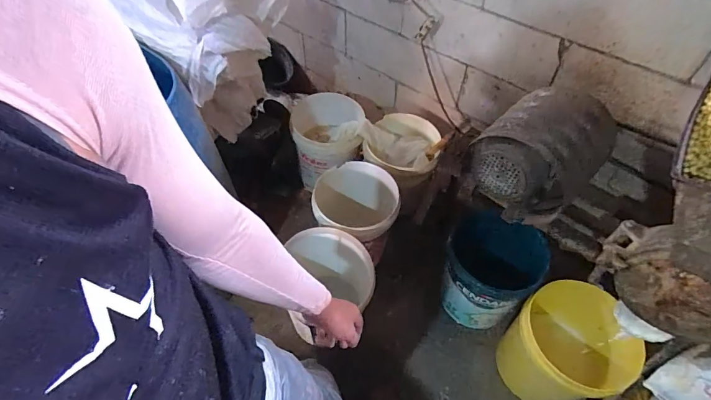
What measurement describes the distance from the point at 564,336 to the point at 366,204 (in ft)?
2.810

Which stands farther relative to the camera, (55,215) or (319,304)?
(319,304)

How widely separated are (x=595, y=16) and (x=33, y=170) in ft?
4.135

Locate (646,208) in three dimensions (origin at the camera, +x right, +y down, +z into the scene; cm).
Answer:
(92.9, 2.7, 122.5)

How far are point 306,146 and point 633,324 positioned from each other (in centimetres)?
114.7

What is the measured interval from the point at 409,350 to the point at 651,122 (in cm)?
103.8

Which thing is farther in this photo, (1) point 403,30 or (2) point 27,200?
(1) point 403,30

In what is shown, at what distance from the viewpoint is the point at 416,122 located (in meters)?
1.606

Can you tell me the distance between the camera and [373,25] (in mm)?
1578

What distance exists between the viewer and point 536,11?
1.133 m

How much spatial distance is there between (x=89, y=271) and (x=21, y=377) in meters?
0.049

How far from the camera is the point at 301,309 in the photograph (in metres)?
0.566

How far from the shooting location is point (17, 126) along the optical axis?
15.4 centimetres

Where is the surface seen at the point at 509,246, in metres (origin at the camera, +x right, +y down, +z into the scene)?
(0.529, 0.159, 1.315)

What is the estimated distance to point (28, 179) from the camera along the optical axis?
154 millimetres

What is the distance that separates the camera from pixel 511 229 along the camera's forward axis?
4.271 feet

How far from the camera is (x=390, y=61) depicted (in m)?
1.660

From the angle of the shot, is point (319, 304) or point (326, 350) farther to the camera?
point (326, 350)

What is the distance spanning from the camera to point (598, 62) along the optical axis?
109.7 centimetres

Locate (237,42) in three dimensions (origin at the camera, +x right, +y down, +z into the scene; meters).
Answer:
(-0.322, -0.429, 1.046)

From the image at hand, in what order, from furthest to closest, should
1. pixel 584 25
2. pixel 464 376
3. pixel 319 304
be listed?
1. pixel 464 376
2. pixel 584 25
3. pixel 319 304

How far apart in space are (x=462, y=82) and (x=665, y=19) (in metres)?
0.628

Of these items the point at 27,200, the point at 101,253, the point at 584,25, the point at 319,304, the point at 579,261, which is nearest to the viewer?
the point at 27,200
